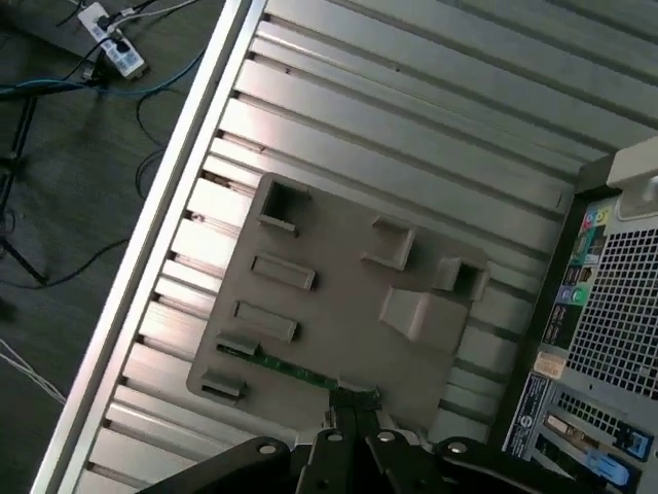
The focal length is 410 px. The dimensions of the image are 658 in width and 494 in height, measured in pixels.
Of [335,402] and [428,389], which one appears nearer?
[335,402]

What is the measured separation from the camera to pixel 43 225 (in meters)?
1.19

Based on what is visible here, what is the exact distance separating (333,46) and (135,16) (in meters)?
1.15

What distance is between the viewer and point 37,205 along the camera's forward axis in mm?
1194

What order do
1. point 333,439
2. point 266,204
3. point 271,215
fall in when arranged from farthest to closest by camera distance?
point 271,215 > point 266,204 > point 333,439

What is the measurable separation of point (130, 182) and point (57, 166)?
221mm

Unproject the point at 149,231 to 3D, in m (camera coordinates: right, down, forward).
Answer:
(-0.161, -0.020, 0.368)

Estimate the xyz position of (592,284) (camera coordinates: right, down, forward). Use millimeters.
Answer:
(209, 25, 318)

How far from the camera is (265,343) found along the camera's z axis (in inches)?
14.16

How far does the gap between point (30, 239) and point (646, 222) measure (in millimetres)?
1428

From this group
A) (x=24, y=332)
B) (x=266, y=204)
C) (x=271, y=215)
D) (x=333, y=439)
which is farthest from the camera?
(x=24, y=332)

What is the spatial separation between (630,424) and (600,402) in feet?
0.10

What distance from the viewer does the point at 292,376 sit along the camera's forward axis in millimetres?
332

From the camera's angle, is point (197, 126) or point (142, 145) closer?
point (197, 126)

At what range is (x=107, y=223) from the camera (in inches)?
47.25

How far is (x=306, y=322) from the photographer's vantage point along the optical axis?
0.36 m

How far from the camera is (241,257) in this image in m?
0.36

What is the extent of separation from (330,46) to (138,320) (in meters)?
0.31

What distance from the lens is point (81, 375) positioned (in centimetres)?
36.1

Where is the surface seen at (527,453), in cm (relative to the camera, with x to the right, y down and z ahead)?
(17.2, 17.2, 34.6)

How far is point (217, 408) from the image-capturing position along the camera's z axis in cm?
36.5

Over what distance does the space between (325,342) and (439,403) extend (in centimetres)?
12.0
